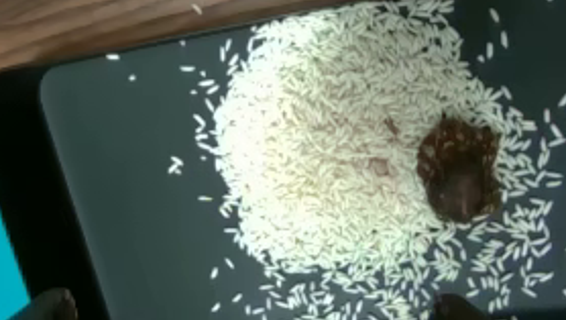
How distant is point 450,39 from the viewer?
26.2cm

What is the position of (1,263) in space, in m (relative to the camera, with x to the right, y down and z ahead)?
(-0.144, 0.053, 0.338)

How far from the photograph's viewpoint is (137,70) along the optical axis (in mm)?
286

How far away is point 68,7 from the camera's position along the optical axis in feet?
0.923

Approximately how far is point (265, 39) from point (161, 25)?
0.152 ft

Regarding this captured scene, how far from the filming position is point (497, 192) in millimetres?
284

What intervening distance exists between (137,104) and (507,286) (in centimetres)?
18.1

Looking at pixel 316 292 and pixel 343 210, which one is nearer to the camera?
pixel 343 210

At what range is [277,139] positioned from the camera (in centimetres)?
28.6

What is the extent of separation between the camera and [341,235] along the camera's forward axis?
11.86 inches

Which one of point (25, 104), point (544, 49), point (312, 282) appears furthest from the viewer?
point (312, 282)

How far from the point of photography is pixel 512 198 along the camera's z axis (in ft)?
0.934

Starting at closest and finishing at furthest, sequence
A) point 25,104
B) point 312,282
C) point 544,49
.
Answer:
point 544,49, point 25,104, point 312,282

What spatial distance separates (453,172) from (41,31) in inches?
7.33

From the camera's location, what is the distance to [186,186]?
0.304 meters

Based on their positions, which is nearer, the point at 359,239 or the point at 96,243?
the point at 359,239

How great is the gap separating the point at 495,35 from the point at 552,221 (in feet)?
0.274

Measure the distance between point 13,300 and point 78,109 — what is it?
0.383 ft

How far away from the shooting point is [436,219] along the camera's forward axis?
291 millimetres

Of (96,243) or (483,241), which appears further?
(96,243)

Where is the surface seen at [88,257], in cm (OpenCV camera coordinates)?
(-9.5, 4.7, 32.7)

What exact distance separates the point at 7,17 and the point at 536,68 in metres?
0.227

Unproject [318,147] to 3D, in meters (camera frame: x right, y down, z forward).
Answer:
(0.015, -0.006, 0.282)
